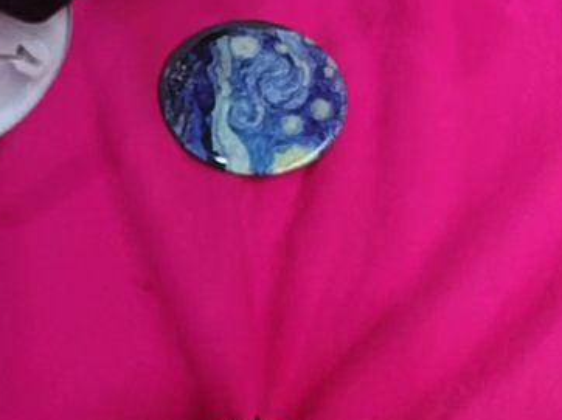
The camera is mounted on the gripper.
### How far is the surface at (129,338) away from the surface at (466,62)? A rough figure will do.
Around 5 in.

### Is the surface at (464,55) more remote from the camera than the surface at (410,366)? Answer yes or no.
Yes.

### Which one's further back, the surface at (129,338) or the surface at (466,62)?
The surface at (466,62).

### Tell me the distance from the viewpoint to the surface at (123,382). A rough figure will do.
Around 4 in.

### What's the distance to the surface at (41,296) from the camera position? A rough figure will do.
Around 4 in.

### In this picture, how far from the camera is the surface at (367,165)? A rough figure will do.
Around 5 in.

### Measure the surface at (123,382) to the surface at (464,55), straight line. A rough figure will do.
Around 5 in.

